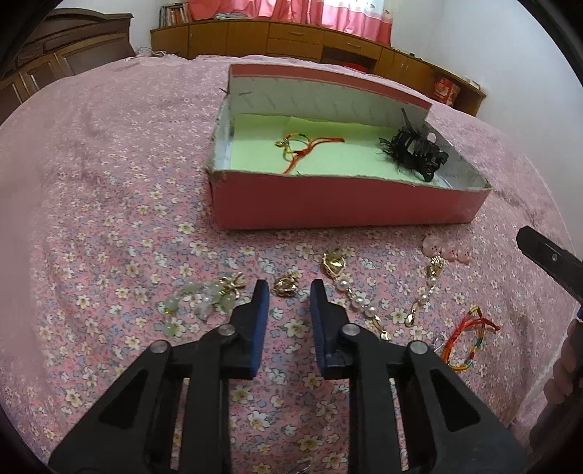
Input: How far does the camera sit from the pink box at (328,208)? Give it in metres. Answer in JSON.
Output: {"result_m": 0.144}
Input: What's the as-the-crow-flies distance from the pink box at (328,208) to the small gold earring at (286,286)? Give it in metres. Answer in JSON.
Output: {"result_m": 0.057}
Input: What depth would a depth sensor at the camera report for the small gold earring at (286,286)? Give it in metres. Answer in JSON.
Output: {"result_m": 0.133}
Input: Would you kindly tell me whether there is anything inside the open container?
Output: Yes, there are a couple of items inside it.
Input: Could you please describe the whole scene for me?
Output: An open red box with a pale green inside sits on a speckled pinkish surface, holding a black item and a thin colourful band. Several small pieces that look like jewellery, some with pearly beads, are spread out in front of it. Black gripper fingers reach in from the bottom and right edges, and there is wooden furniture in the background.
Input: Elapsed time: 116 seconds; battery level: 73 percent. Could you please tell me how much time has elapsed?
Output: 116 seconds
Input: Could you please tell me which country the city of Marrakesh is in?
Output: Marrakesh is in Morocco.
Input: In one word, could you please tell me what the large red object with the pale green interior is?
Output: Box
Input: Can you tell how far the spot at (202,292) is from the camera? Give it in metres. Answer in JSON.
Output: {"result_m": 0.123}
